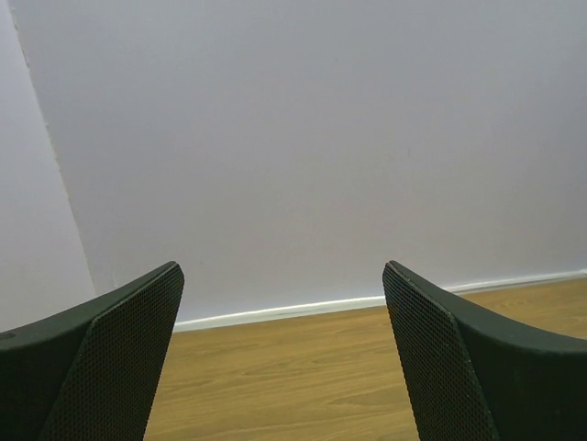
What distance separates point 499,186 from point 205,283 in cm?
66.1

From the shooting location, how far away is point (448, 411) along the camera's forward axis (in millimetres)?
88

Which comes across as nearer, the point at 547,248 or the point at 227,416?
the point at 227,416

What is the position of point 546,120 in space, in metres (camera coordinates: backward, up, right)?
(-0.734, 0.216, 0.517)

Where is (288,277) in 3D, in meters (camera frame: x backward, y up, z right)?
(-0.769, -0.109, -0.017)

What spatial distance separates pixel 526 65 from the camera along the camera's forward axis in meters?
0.686

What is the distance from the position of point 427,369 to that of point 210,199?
0.622 meters

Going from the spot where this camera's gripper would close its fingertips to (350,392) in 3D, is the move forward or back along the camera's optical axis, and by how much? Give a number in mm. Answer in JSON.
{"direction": "forward", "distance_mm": 413}

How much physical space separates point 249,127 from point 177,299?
54.4 centimetres

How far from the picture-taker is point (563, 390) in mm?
53

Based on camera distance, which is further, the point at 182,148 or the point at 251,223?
the point at 251,223

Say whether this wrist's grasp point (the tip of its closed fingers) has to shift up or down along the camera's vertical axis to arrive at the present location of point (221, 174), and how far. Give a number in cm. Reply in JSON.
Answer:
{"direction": "up", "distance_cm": 11.2}

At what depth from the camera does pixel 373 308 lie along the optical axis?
2.535 ft

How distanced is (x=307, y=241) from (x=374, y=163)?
20.6cm

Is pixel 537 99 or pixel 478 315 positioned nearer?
pixel 478 315

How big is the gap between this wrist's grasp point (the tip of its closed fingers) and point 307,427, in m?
0.448

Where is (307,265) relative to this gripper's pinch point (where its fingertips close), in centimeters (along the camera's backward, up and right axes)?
(-61.7, -6.7, 3.0)

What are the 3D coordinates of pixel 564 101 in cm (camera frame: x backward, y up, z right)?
(-72.5, 25.3, 54.8)

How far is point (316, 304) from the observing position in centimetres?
79.7

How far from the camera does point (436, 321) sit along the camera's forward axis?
9.5 cm

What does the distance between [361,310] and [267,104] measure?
46.0cm

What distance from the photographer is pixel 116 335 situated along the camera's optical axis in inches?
3.76

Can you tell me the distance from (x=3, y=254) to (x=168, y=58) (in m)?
0.378

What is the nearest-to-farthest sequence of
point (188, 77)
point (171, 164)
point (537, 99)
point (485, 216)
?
point (188, 77), point (171, 164), point (537, 99), point (485, 216)

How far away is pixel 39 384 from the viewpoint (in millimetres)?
68

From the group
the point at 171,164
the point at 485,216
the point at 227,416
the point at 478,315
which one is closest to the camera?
the point at 478,315

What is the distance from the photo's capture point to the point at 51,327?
0.266 feet
